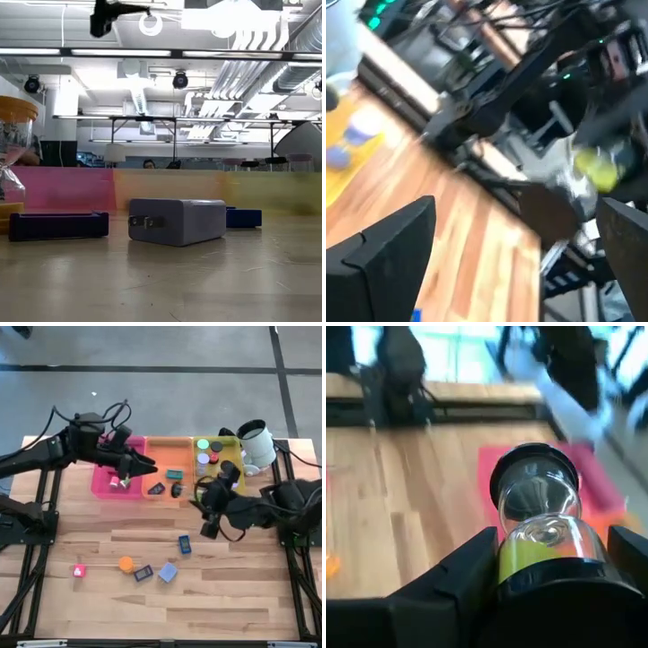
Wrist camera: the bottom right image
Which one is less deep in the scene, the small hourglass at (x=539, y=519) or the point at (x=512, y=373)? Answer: the small hourglass at (x=539, y=519)
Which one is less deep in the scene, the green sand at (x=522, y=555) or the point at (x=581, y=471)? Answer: the green sand at (x=522, y=555)
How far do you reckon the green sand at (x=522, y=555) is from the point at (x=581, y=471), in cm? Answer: 60.9 cm
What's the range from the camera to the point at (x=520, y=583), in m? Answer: 0.065 m
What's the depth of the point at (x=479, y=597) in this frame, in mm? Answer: 76 mm
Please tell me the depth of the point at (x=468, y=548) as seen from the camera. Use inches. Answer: 3.4 in
